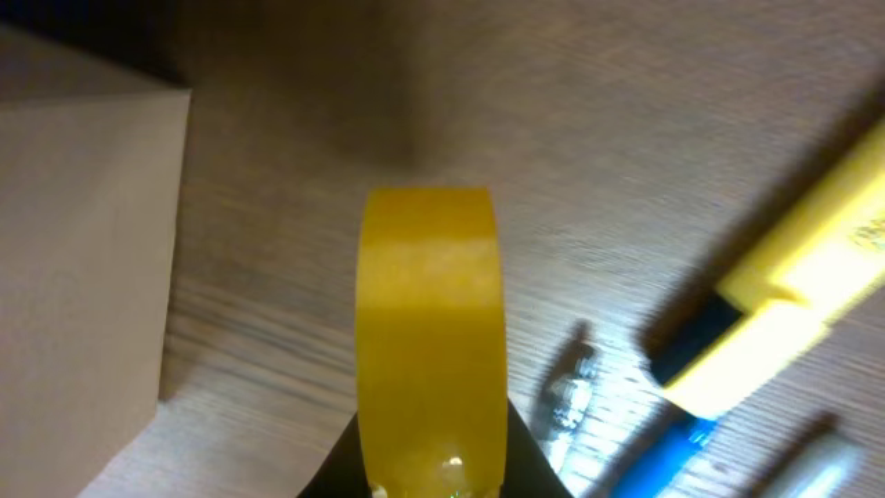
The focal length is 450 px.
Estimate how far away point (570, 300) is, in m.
0.14
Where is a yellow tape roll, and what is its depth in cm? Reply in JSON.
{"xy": [432, 346], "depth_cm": 6.7}
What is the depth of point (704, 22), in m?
0.11
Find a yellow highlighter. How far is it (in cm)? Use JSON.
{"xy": [812, 269], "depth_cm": 11.3}
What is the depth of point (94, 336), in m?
0.13
